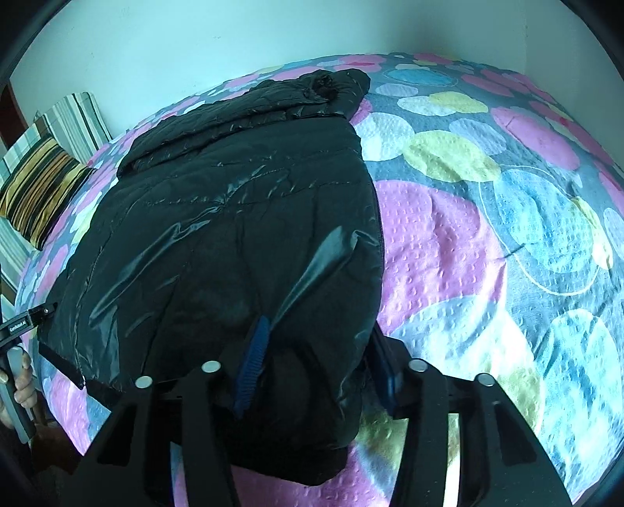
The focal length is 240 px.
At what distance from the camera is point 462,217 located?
142 millimetres

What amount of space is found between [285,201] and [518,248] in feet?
0.541

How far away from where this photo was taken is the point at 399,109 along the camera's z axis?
26.3 centimetres

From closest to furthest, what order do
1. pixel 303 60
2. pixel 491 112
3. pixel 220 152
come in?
pixel 220 152, pixel 491 112, pixel 303 60

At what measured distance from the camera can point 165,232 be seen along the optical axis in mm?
159

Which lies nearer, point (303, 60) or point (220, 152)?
point (220, 152)

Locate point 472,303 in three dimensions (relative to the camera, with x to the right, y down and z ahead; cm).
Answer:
(8.6, 2.3, 11.0)

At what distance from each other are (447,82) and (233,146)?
0.437 metres

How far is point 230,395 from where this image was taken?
0.064 m

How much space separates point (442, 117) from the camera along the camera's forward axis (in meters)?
0.236

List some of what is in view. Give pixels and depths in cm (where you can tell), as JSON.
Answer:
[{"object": "black puffer jacket", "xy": [234, 218], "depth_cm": 16.0}, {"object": "striped cushion", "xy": [39, 191]}, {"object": "flower-patterned bedspread", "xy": [487, 241], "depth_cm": 12.6}]

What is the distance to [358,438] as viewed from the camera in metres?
0.082

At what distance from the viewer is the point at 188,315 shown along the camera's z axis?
0.407 ft

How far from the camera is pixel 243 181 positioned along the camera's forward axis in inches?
6.99

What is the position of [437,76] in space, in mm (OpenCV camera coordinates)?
(260, -395, 349)

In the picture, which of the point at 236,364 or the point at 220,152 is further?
the point at 220,152

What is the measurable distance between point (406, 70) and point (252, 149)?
1.504ft

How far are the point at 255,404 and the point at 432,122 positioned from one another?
12.59 inches
